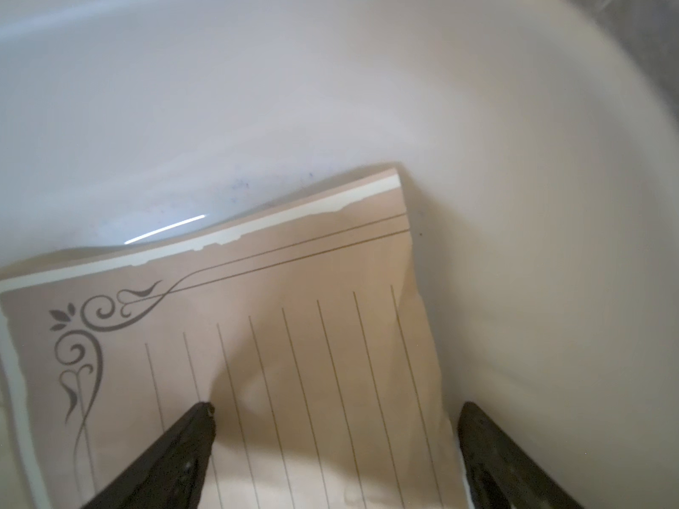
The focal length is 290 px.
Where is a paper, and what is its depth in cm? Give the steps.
Pixel: (267, 317)
Edges: (14, 439), (431, 338)
Size in the image = √((431 − 14)² + (439 − 338)²) = 429 px
Physical size ≈ 15.3 cm
Distance from the camera = focal length × physical size ÷ size in the image = 290 × 15.3 ÷ 429 = 10.3 cm
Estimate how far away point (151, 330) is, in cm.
10.2
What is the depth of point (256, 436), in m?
0.10
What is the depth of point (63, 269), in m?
0.10
